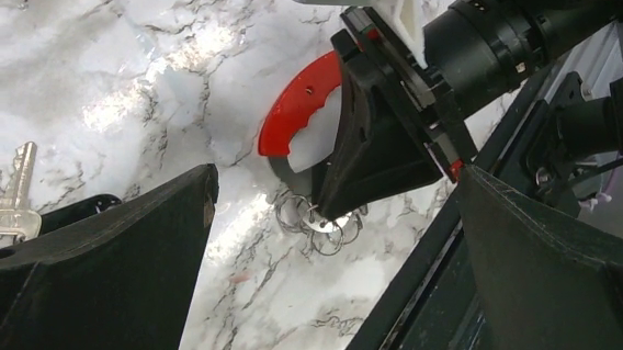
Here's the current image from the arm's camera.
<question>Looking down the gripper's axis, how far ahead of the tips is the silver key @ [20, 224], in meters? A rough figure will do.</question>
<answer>approx. 0.01 m</answer>
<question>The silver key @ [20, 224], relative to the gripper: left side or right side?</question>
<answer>left</answer>
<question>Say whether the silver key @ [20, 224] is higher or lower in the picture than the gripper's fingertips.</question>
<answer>lower</answer>
